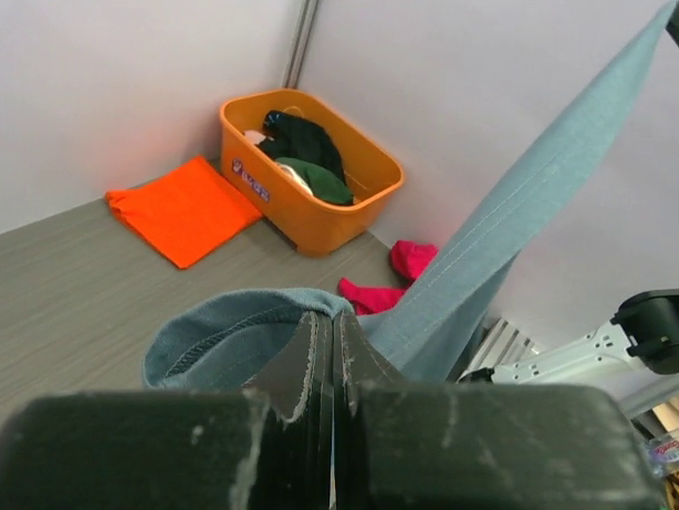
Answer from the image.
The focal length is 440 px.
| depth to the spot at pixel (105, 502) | 2.9 cm |
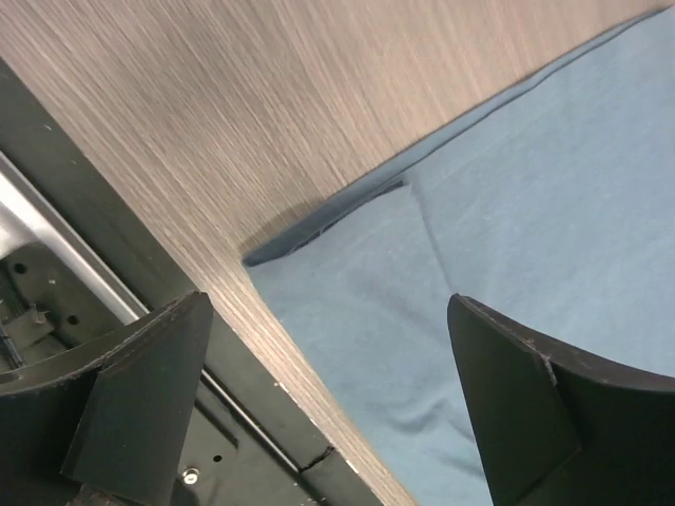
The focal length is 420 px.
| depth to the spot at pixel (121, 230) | 25.0 cm |
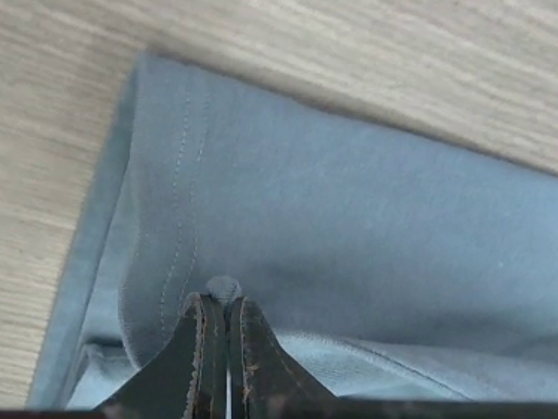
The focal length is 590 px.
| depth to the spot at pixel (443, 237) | 23.1 cm |
